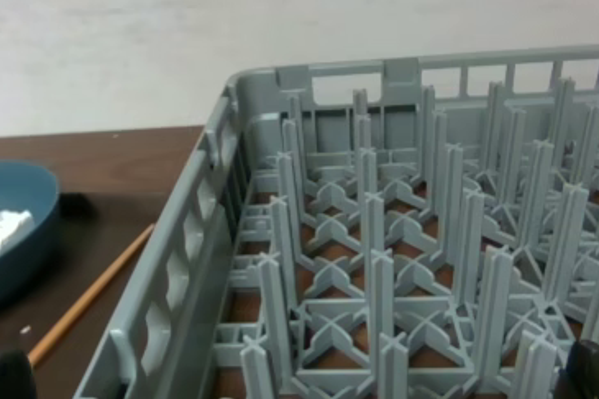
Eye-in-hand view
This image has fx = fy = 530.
Direction in the image for moving the dark blue plate seen at [17, 188] to the chopstick seen at [86, 299]? Answer up or down. -> Down.
is the chopstick seen at [86, 299] on the left or right of the robot's hand in this shot? -> Left.
If the camera stays put, does the dark blue plate seen at [17, 188] need to go right or left to end up horizontally centred? -> Right.
Would a 10 inches forward shift leave the gripper's fingertips beyond the dark blue plate seen at [17, 188]? Return a boolean. -> False
